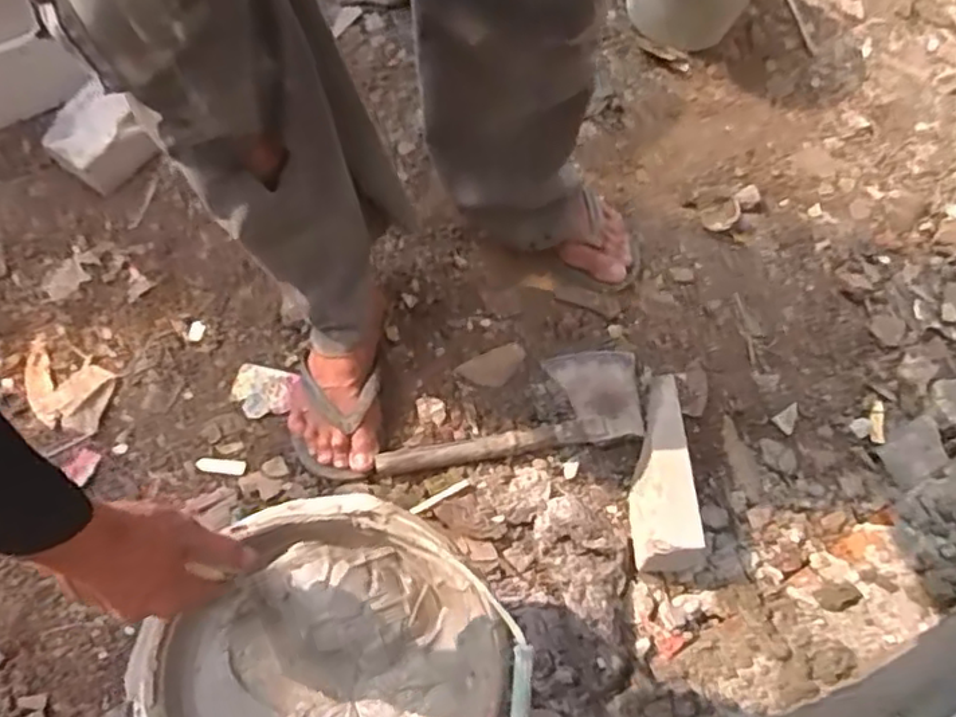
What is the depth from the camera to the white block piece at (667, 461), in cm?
81.2
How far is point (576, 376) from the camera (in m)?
0.860
